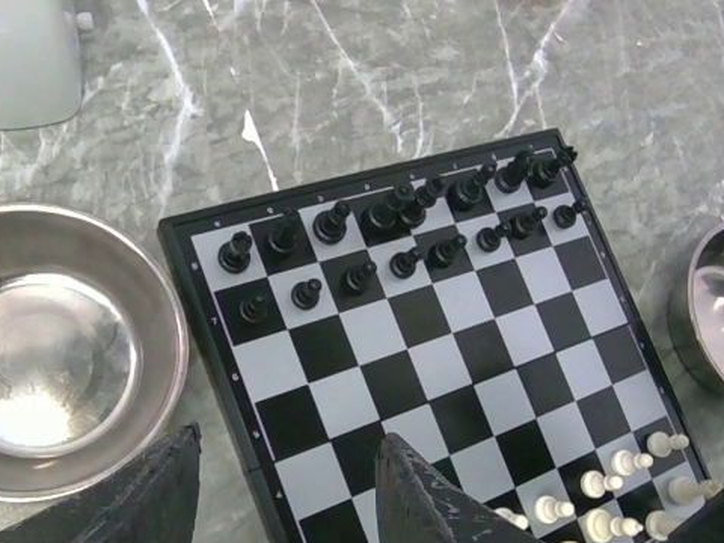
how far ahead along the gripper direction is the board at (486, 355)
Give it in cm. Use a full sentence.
The forward offset of the board at (486, 355) from the gripper's fingertips along the gripper's pointing direction is 17.0 cm.
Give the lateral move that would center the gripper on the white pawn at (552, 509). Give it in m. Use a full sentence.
The arm's lateral step to align the jaws with the white pawn at (552, 509) is 0.142 m right.
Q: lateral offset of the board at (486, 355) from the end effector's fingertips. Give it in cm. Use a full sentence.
The lateral shift required before the jaws line up with the board at (486, 355) is 10.7 cm right.
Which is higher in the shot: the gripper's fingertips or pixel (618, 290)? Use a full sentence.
Pixel (618, 290) is higher in the shot.
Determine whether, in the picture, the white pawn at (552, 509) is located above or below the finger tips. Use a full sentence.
In the picture, the white pawn at (552, 509) is below the finger tips.
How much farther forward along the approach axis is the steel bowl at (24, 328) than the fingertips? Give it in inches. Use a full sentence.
Counting only the direction the gripper points, the steel bowl at (24, 328) is ahead of the jaw tips by 5.5 in.
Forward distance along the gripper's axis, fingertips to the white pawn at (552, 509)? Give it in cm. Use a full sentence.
The forward distance from the fingertips along the tool axis to the white pawn at (552, 509) is 9.2 cm.
